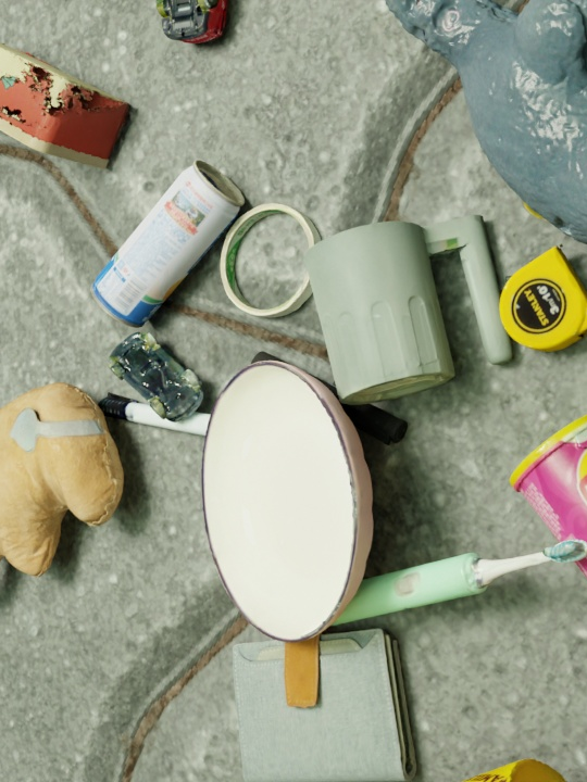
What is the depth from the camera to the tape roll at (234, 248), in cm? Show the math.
Edges: (270, 202), (270, 318)
Physical size across the view: about 8.8 cm
Size in pixels = 318 - 202 = 116 px
Focal length: about 1000 px
Depth = focal length * physical size / size in pixels = 1000 * 8.8 / 116 = 75.9 cm
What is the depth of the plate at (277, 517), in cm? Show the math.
Edges: (279, 360), (292, 641)
Physical size across the view: about 19.5 cm
Size in pixels = sqrt((292 - 279)^2 + (641 - 360)^2) = 281 px
Depth = focal length * physical size / size in pixels = 1000 * 19.5 / 281 = 69.4 cm
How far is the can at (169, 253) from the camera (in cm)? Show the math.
Edges: (224, 174), (108, 312)
Physical size across the view: about 14.2 cm
Size in pixels = sqrt((224 - 108)^2 + (312 - 174)^2) = 180 px
Depth = focal length * physical size / size in pixels = 1000 * 14.2 / 180 = 78.9 cm
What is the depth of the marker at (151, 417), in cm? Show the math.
Edges: (98, 403), (208, 425)
Physical size across the view: about 8.9 cm
Size in pixels = sqrt((208 - 98)^2 + (425 - 403)^2) = 112 px
Depth = focal length * physical size / size in pixels = 1000 * 8.9 / 112 = 79.5 cm
